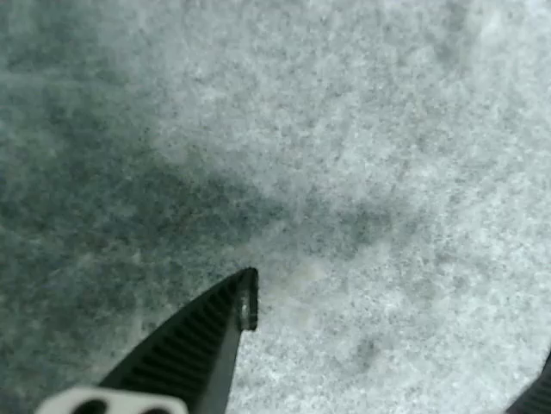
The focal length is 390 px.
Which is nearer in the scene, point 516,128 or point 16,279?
point 16,279

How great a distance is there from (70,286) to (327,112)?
0.10 metres

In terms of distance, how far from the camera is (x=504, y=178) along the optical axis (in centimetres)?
15.3

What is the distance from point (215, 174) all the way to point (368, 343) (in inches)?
3.13

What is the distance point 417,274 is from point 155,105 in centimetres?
10.8

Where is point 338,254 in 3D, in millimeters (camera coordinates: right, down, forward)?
(19, 17, 137)

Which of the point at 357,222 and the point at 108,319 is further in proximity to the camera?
the point at 357,222

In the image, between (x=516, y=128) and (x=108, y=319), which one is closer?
(x=108, y=319)

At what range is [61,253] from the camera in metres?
0.12

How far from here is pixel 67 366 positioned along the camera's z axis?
0.372 feet

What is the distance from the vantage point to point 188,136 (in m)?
0.13

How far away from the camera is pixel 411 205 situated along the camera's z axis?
144 mm

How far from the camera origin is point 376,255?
0.14 m

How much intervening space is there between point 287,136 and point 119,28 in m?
0.06

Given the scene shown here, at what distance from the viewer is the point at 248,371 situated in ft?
0.42

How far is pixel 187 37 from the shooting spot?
0.13 m

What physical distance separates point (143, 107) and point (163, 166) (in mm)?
19

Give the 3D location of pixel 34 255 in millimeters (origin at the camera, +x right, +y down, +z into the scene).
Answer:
(-73, 14, 113)

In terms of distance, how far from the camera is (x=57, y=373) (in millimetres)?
113

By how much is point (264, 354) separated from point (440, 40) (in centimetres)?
13.2

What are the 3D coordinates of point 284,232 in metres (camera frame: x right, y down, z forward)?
(0.000, 0.009, 0.132)
